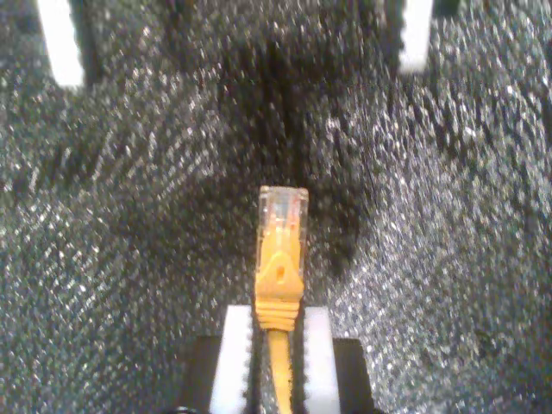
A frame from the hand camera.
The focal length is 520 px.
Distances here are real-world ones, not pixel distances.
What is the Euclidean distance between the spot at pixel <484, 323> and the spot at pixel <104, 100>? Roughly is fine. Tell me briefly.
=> Straight line: 12 in.
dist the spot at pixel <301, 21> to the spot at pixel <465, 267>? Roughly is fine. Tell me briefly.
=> About 8 in.
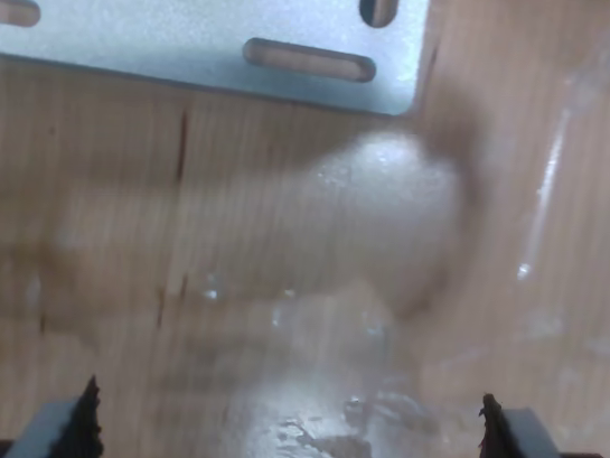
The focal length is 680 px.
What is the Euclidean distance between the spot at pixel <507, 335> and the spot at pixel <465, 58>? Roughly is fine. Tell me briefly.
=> Straight line: 3 in.
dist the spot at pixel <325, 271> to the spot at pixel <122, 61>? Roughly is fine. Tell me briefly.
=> About 3 in.
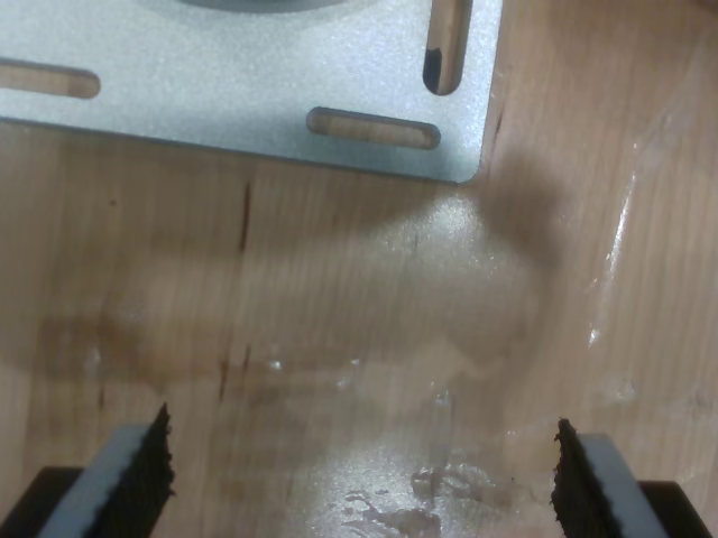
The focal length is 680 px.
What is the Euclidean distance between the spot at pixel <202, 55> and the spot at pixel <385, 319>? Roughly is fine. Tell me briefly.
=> Straight line: 3 in.
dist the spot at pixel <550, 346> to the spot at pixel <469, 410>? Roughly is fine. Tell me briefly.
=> About 1 in.
